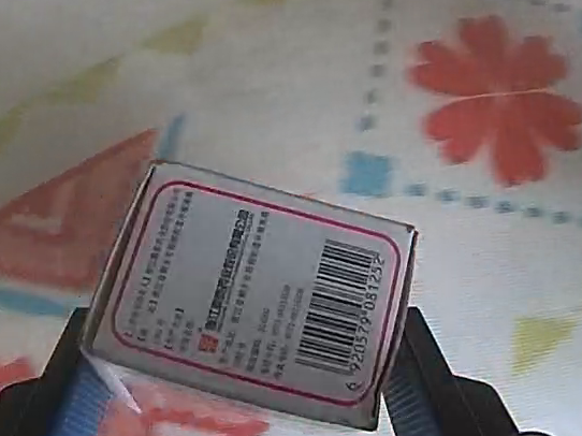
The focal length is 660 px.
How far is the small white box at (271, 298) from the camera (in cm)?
10.2
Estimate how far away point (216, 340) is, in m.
0.096
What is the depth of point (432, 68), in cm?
18.2
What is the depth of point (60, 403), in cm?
8.8
